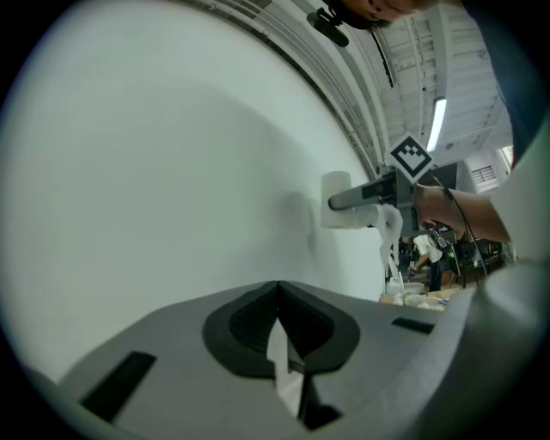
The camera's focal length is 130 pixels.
Operator: Where in the image do you see the roll, and how far from the camera (in mm)?
Robot: (x=343, y=212), 200 millimeters
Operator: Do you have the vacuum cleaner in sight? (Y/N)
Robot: N
